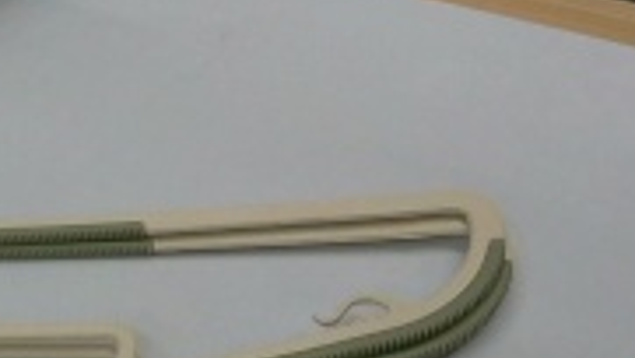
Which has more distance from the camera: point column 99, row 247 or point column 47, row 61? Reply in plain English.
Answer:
The more distant is point column 47, row 61.
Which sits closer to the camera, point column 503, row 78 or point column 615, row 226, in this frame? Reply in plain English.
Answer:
Looks like point column 615, row 226.
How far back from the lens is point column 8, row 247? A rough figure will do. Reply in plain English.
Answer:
Looks like 29 centimeters.
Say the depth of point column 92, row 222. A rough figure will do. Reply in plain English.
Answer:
30 centimeters.
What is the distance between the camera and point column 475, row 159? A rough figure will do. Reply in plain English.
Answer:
Approximately 34 centimeters.
